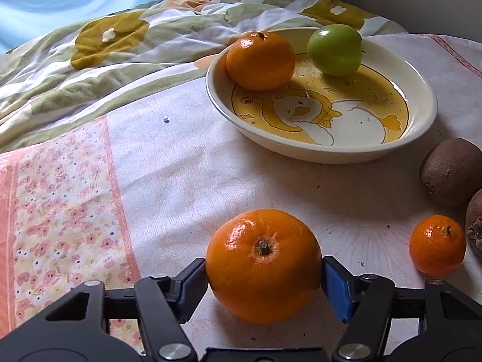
Suppose the green apple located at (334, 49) doesn't move. Would the large orange located at (264, 258) have to travel farther from the camera or closer to the camera to reach it?
farther

The large orange located at (264, 258) stays where it is. Does the green apple need to move up or down in the image to get there?
down

Is the large orange located at (264, 258) more than 8 cm wide from edge to edge?
no

